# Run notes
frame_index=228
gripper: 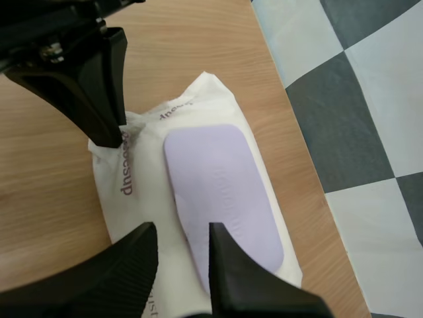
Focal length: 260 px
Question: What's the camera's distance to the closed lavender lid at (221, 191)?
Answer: 6.7 in

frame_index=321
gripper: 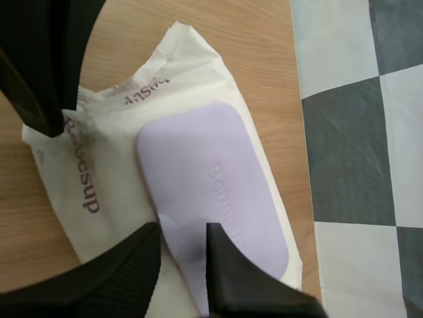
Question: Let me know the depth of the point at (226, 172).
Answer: 5.5 in

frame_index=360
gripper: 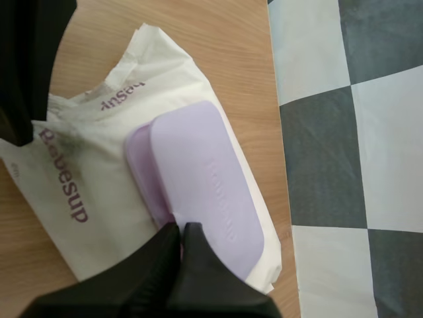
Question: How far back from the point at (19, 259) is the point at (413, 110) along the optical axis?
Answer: 3.5 in

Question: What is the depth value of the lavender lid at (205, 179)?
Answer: 5.2 in

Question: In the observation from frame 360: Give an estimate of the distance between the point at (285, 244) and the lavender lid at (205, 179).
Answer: 8.5 in

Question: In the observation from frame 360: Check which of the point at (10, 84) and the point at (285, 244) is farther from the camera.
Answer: the point at (285, 244)

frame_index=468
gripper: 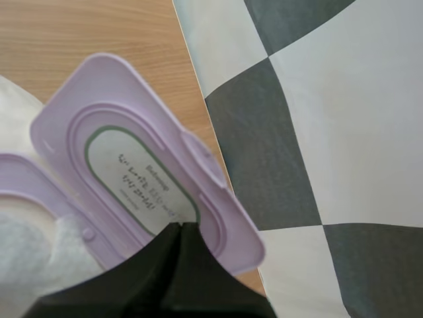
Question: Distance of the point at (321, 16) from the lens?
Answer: 7.4 in

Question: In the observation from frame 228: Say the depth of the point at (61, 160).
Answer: 7.9 in

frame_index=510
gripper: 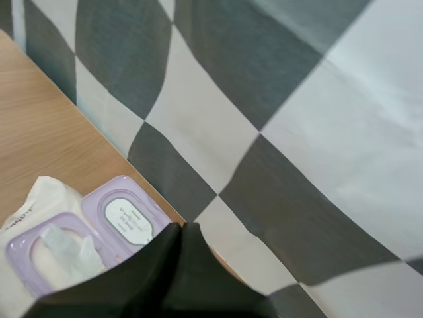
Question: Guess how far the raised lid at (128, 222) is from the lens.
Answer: 11.3 in

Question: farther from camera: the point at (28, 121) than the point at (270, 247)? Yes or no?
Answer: yes

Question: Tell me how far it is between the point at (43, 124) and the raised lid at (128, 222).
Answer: 9.3 in

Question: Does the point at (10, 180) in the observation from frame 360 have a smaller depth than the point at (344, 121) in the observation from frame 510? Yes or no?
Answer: yes

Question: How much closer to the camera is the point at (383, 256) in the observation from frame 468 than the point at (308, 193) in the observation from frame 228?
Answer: 5.8 in

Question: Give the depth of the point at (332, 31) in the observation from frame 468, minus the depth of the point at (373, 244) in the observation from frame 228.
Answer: -4.6 in

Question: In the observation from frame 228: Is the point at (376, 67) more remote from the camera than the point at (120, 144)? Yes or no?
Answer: yes

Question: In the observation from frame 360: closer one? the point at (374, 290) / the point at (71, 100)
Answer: the point at (71, 100)

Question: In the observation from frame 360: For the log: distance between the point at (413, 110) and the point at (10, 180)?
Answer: 12.7 in

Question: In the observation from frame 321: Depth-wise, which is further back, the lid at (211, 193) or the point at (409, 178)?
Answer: the point at (409, 178)

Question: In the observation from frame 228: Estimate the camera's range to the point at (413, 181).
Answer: 10.2 in

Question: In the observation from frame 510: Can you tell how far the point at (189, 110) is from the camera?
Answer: 12.4 in

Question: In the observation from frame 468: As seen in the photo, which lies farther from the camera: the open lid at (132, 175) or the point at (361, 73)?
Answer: the point at (361, 73)

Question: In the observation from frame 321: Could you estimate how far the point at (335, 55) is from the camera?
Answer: 11.6 in

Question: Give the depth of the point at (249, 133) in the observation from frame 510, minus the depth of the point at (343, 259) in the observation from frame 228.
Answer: -2.6 in

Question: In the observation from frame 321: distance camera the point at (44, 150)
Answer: 5.4 in

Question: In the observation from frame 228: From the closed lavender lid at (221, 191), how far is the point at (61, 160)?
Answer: 5.1 in

